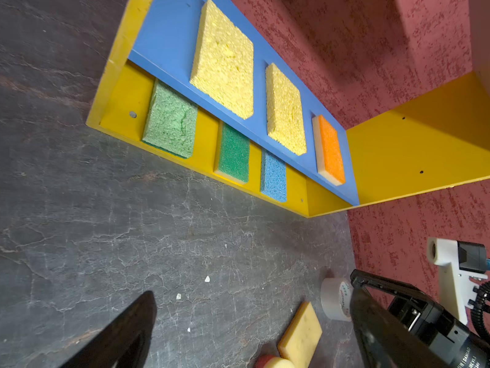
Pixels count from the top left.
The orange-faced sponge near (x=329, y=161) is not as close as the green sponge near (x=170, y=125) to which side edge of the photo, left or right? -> left
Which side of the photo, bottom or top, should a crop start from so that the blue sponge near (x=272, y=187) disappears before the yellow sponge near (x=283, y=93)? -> bottom
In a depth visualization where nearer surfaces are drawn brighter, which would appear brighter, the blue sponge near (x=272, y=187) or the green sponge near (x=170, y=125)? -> the green sponge
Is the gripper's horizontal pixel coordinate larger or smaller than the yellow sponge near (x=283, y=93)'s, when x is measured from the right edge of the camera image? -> larger
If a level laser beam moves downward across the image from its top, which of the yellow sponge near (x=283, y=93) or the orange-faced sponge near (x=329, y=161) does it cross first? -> the yellow sponge
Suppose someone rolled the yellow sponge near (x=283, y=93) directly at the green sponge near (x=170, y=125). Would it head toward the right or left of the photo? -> left
